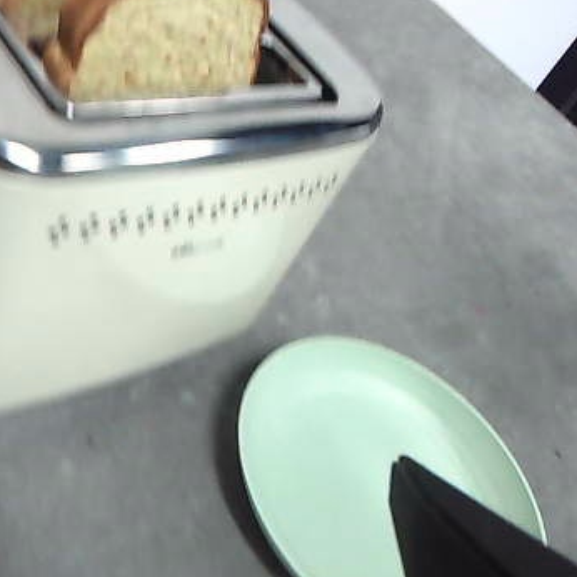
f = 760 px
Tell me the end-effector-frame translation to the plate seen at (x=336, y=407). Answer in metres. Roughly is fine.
Right: 0.09 m, down: 0.17 m, forward: 0.33 m.
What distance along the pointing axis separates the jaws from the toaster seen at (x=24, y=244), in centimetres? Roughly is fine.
17 cm.
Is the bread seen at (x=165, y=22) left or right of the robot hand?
Left.
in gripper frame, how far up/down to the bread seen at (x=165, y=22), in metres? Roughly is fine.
Up: 0.07 m.
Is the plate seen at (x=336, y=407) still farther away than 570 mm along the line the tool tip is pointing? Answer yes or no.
No.
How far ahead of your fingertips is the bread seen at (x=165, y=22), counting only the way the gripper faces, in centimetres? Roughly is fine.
23 cm.
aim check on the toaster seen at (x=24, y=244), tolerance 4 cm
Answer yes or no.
No.
